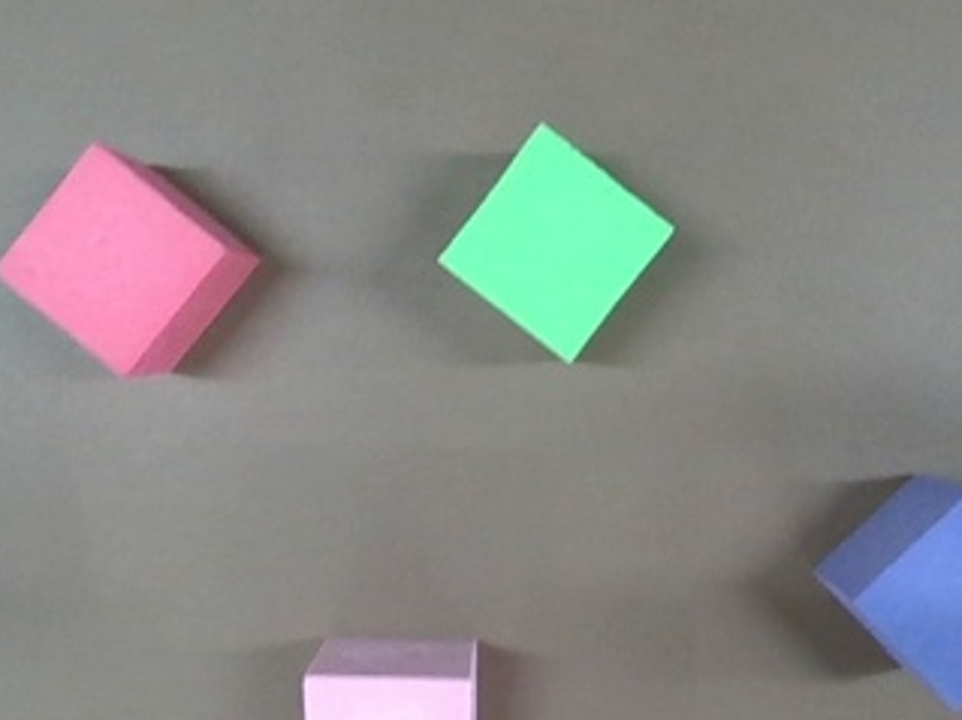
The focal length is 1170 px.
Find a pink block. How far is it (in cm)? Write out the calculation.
Pixel: (119, 254)
Endpoints: (70, 333), (183, 195)
Apparent span = √((183 - 70)² + (333 - 195)²) = 178 px
Physical span ≈ 6.3 cm
Distance from the camera = focal length × physical span / apparent span = 1170 × 6.3 / 178 = 41.4 cm
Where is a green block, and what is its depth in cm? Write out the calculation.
Pixel: (559, 236)
Endpoints: (504, 310), (607, 177)
Apparent span = √((607 - 504)² + (310 - 177)²) = 168 px
Physical span ≈ 5.9 cm
Distance from the camera = focal length × physical span / apparent span = 1170 × 5.9 / 168 = 41.1 cm
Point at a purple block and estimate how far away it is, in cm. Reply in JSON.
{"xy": [936, 576], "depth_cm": 43.2}
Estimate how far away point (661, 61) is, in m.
0.46
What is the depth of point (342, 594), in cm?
48.9
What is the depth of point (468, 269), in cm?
41.0
